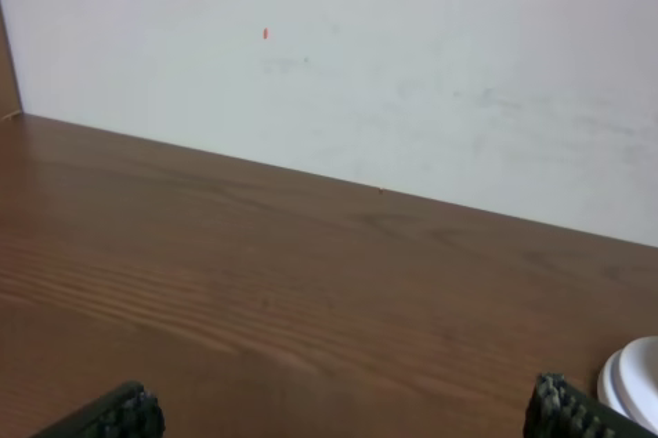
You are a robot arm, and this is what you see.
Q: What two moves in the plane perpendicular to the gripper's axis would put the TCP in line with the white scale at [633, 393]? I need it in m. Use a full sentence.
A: Aligning the claw with the white scale at [633, 393] in the end effector's frame takes 0.20 meters to the right and 0.15 meters down.
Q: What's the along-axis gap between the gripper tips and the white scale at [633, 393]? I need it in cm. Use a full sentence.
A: The fingertips would draw even with the white scale at [633, 393] after a forward move of 16 centimeters.
